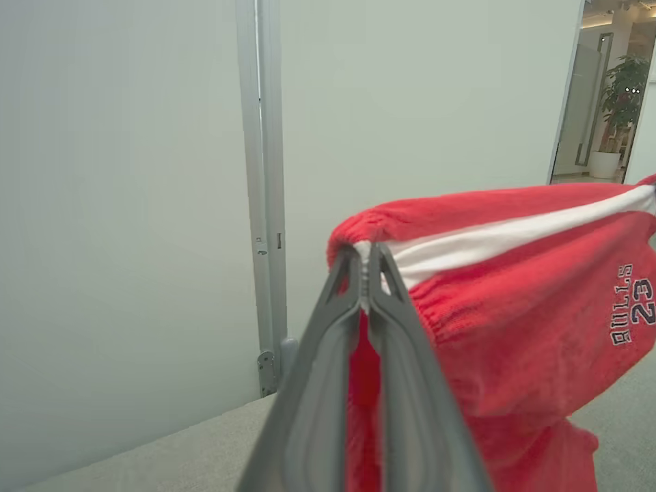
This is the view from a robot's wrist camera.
- the spot at column 299, row 297 camera depth: 797 mm
- farther from lens, the spot at column 277, row 184 or the spot at column 468, row 139: The spot at column 468, row 139
- viewer distance to the spot at column 98, row 344: 608 mm
- estimated 3D distance, the spot at column 276, row 212 to the spot at column 277, row 184: 59 mm
- farthest of the spot at column 620, row 152 and the spot at column 152, row 335: The spot at column 620, row 152
- viewer distance to the spot at column 276, row 212: 693 mm
